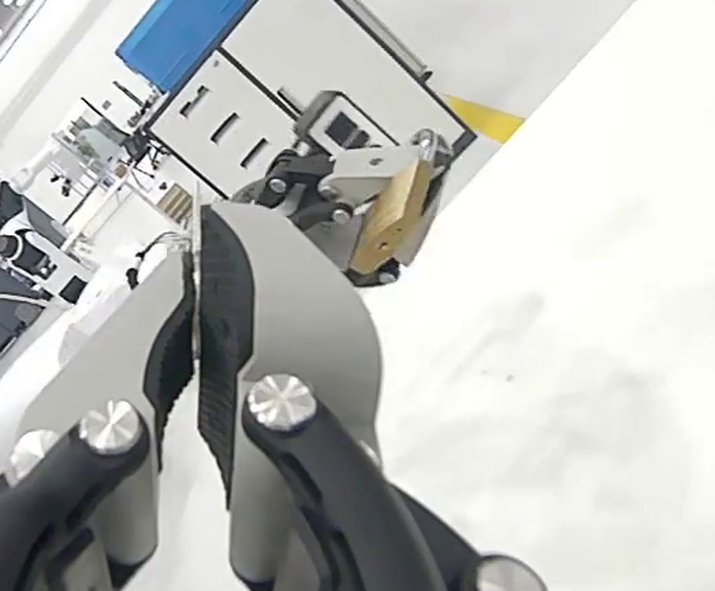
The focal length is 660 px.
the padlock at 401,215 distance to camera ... 0.27 meters
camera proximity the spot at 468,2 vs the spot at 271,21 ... The spot at 271,21
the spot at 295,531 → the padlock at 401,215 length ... 0.19 meters
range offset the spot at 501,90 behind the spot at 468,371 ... 2.06 meters
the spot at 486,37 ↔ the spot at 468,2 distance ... 0.54 meters
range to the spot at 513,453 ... 0.41 meters
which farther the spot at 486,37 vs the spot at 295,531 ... The spot at 486,37
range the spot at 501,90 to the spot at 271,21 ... 0.94 meters
